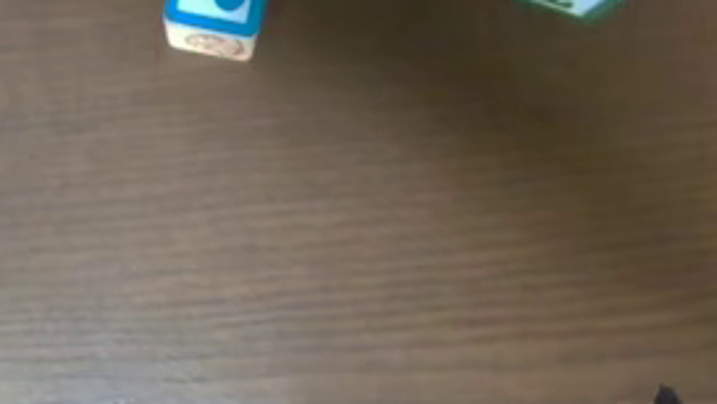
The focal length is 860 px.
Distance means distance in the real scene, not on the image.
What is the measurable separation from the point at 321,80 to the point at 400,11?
3.7 cm

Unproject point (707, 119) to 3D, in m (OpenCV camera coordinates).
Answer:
(0.119, -0.029, 0.328)

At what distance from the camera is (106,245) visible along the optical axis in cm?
28.6

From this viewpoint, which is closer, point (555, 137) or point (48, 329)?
point (48, 329)

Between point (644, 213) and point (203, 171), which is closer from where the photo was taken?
point (203, 171)

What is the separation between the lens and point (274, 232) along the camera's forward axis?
29.7 centimetres

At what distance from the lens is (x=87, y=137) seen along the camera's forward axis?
0.289 meters

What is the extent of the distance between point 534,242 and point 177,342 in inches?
5.07

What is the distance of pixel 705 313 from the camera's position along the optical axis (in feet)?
1.054

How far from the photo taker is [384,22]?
1.022 feet

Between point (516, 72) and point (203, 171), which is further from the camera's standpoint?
point (516, 72)

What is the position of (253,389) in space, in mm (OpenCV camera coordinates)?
(-37, 65, 291)

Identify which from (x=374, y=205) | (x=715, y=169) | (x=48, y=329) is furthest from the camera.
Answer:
(x=715, y=169)

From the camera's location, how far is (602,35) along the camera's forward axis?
0.325m

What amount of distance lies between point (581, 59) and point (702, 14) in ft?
0.152

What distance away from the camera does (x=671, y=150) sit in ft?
1.065

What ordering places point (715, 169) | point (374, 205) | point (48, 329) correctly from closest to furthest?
1. point (48, 329)
2. point (374, 205)
3. point (715, 169)

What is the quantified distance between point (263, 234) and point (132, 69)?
0.075 metres

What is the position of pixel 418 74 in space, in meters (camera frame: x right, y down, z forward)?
(0.020, -0.045, 0.312)

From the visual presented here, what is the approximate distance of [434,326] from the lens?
30.4 centimetres

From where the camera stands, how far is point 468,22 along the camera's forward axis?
0.317 metres

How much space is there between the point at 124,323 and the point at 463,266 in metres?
0.119

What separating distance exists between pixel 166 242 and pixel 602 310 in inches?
6.01
